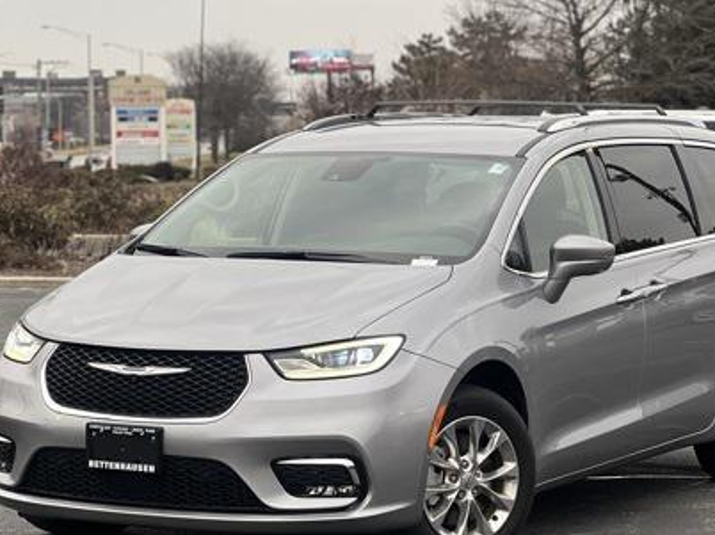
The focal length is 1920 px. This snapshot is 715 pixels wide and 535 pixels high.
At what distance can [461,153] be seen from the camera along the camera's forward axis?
7973 millimetres

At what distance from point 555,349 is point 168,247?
5.38ft

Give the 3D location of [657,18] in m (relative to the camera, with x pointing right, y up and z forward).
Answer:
(8.04, 6.68, 51.36)

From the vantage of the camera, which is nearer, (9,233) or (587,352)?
(587,352)

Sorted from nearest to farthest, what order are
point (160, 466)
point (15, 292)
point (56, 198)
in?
point (160, 466) → point (15, 292) → point (56, 198)

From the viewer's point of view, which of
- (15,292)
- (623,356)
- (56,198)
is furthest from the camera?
(56,198)

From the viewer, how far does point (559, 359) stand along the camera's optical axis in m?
7.52

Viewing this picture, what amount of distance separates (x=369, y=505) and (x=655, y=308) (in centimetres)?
218

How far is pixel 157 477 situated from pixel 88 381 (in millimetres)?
438

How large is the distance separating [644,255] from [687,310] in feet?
1.34

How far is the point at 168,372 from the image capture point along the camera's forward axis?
658 cm

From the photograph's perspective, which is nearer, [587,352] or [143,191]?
[587,352]

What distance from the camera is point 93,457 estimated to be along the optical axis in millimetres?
6688

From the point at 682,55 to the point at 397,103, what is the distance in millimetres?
43704

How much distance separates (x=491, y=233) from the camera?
743cm

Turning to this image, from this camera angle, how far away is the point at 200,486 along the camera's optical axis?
6605 mm

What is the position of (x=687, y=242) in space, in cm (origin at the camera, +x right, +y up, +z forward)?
(151, 11, 875)

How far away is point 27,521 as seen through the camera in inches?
314

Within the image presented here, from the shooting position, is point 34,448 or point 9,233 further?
point 9,233

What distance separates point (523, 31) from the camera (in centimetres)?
4875

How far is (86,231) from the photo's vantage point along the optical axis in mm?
28226

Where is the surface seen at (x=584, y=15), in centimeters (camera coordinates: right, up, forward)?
(566, 631, 4785)

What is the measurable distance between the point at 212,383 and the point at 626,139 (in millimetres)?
2843
